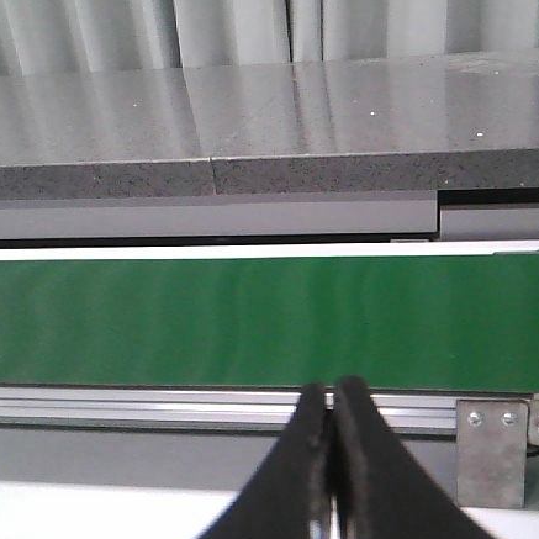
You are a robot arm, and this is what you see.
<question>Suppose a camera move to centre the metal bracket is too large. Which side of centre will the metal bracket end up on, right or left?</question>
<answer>Left.</answer>
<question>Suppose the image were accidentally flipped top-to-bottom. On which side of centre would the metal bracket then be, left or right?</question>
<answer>Right.</answer>
